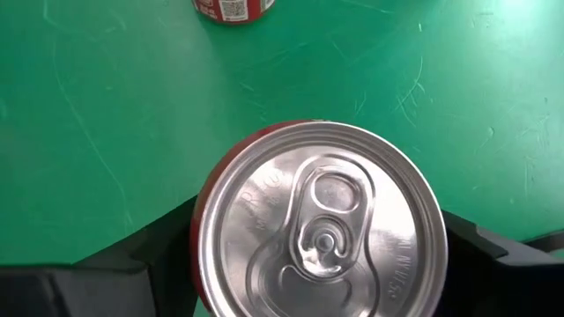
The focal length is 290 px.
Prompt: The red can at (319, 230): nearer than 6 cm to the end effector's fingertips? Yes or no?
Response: Yes.

